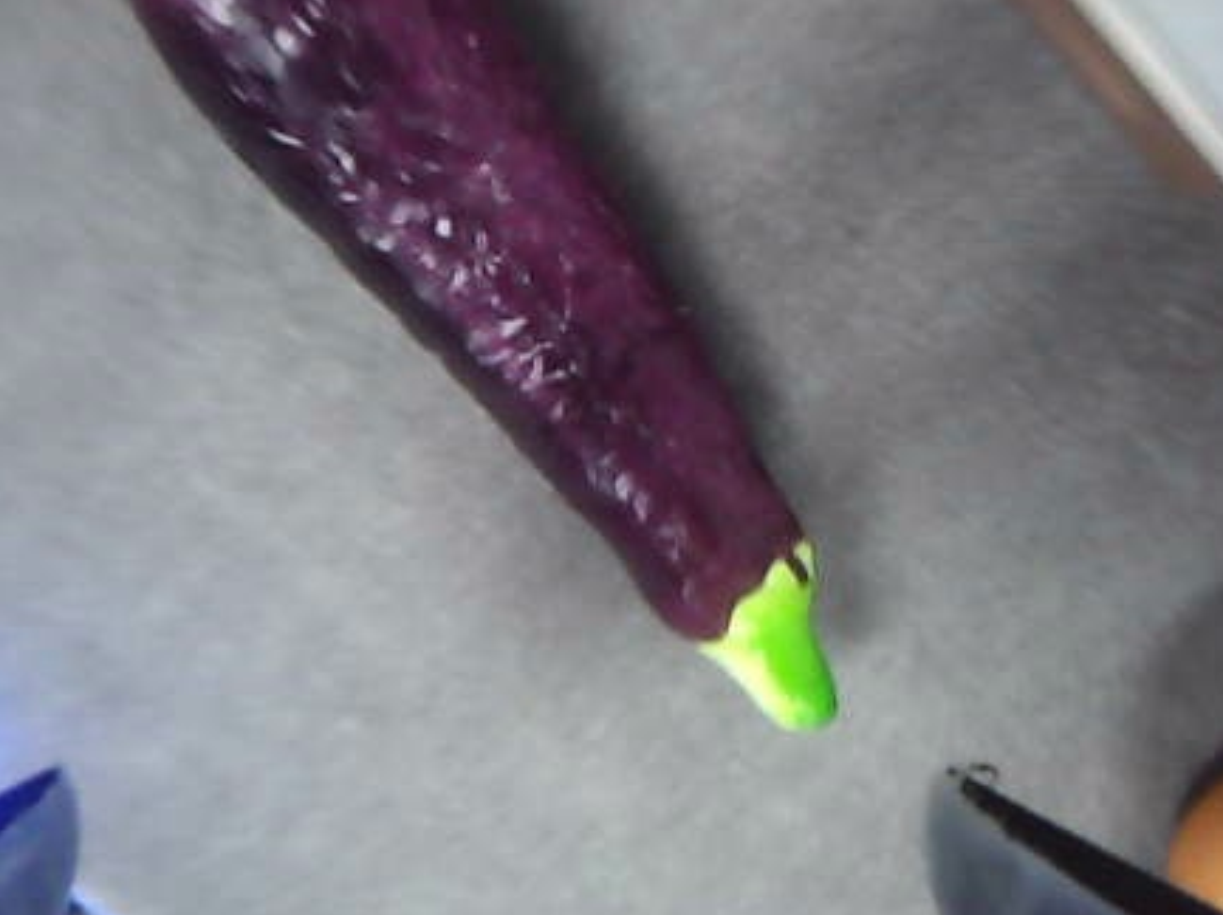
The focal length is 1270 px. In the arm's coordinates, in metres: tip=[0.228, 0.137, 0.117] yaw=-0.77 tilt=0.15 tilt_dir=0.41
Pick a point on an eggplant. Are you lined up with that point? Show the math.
Eggplant: at (461, 247)
Going straight down, the gripper lands at: (476, 557)
Offset right in the image ≈ -0.004 m
Offset up in the image ≈ 0.057 m
Image right, in the arm's axes = (cos(yaw), sin(yaw)) = (cos(-0.77), sin(-0.77)) = (0.718, -0.696)
Image up, in the arm's axes = (-sin(yaw), cos(yaw)) = (0.696, 0.718)
Move = offset right * image right + offset up * image up = -0.004 * (0.718, -0.696) + 0.057 * (0.696, 0.718) = (0.037, 0.044) m
Goal = tip + move = (0.228, 0.137) + (0.037, 0.044) = (0.265, 0.181) m
Distance to move = sqrt(0.037^2 + 0.044^2) = 0.057 m
Lined up (within 0.02 m)? 0.057 >= 0.02, so no
